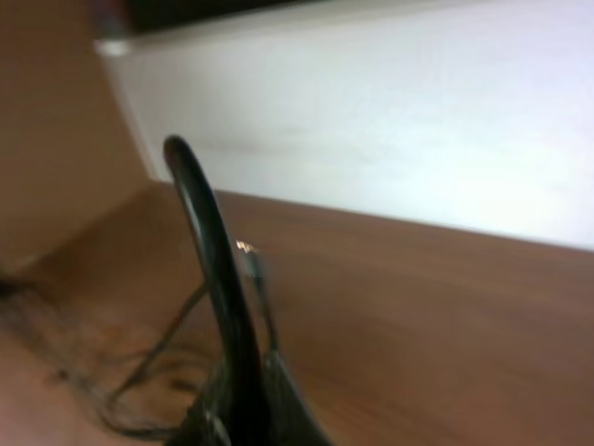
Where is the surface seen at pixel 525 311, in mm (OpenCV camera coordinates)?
(297, 116, 557)

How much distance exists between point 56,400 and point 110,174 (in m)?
0.65

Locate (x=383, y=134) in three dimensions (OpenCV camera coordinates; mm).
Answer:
(147, -154, 720)

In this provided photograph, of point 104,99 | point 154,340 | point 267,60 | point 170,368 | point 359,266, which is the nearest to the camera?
point 170,368

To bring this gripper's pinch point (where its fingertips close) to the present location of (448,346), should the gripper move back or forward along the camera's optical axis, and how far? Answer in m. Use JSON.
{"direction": "forward", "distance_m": 0.436}

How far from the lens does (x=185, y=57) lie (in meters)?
0.84

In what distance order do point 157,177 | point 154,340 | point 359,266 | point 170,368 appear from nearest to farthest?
point 170,368 < point 154,340 < point 359,266 < point 157,177

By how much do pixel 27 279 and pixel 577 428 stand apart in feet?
3.10

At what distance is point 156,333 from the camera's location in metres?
0.62

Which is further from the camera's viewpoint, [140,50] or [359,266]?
[140,50]

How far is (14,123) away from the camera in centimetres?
81.5

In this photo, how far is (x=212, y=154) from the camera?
3.181 feet

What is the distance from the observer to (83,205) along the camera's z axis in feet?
3.23

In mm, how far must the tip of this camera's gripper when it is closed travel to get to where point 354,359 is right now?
469

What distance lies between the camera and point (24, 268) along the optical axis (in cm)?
84.7

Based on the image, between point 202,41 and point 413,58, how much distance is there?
42.3cm

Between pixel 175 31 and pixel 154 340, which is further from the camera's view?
pixel 175 31

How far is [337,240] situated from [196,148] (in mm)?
464

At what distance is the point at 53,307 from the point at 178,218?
0.32 metres

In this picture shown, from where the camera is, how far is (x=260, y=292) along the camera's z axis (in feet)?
2.18

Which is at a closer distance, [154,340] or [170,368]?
[170,368]

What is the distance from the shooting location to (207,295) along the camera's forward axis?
68.1 centimetres

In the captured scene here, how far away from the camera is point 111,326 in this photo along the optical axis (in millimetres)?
652

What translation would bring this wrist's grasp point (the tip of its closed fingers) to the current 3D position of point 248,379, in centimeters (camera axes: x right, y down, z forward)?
(0.1, -0.5, -1.8)

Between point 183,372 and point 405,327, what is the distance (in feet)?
1.03

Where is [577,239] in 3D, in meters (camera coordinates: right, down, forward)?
(0.424, 0.025, 0.656)

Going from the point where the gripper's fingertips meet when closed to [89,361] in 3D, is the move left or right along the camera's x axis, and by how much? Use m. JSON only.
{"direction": "left", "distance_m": 0.313}
